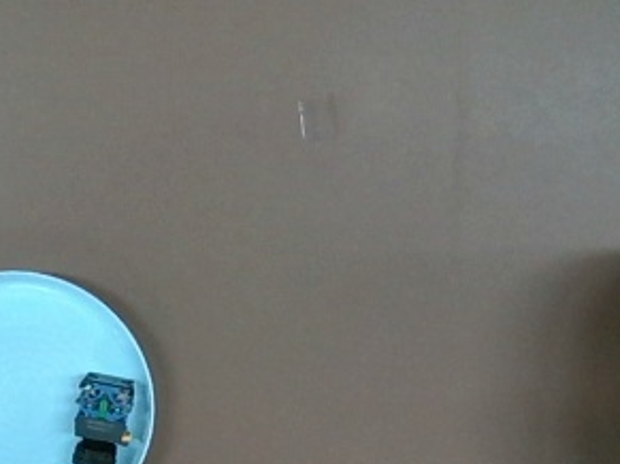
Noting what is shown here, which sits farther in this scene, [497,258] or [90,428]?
[497,258]

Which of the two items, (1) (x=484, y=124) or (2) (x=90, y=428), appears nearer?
(2) (x=90, y=428)

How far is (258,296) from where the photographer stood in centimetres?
56.2

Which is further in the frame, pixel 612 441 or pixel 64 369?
pixel 612 441

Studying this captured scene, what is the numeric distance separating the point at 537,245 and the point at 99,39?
32.5 cm

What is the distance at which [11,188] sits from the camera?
542 mm

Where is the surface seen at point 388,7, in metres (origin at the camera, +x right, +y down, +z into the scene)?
(0.050, -0.146, 0.562)

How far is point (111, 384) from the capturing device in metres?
0.537

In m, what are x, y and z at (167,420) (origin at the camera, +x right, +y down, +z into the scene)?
(-0.099, 0.131, 0.559)

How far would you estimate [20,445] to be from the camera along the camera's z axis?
548 mm

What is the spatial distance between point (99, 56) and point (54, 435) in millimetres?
259

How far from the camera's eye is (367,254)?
568 mm

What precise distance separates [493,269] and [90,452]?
0.978ft

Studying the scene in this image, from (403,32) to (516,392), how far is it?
257 mm

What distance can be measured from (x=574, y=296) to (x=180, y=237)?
0.895 ft

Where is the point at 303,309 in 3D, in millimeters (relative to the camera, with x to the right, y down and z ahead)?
(-5, 54, 565)

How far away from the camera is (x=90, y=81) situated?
0.545m

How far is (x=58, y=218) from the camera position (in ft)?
1.792

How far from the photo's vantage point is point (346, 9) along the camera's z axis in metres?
0.560

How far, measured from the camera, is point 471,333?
57.7cm

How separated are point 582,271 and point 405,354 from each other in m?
0.133
